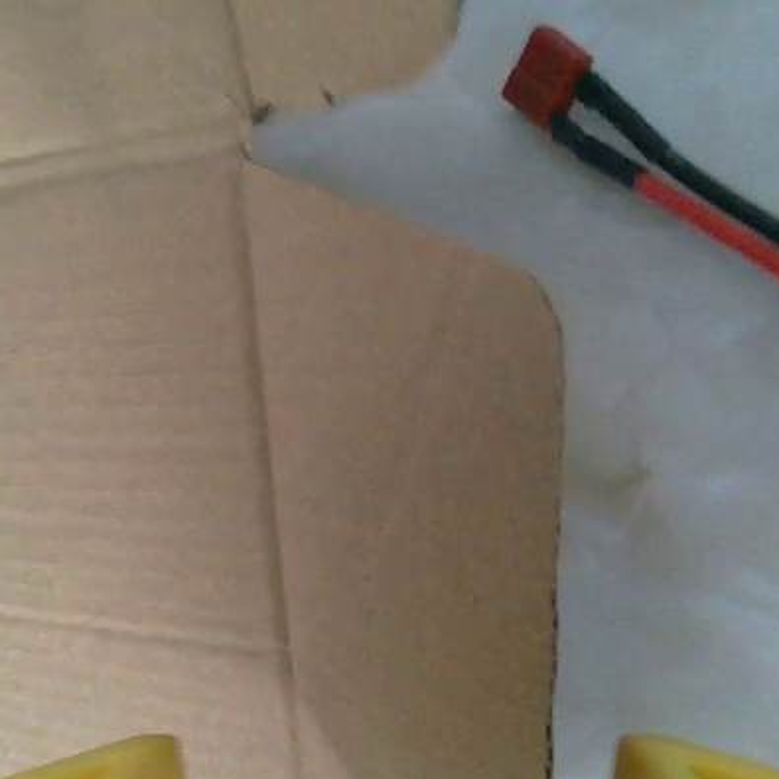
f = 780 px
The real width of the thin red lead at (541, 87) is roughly 0.5 in.
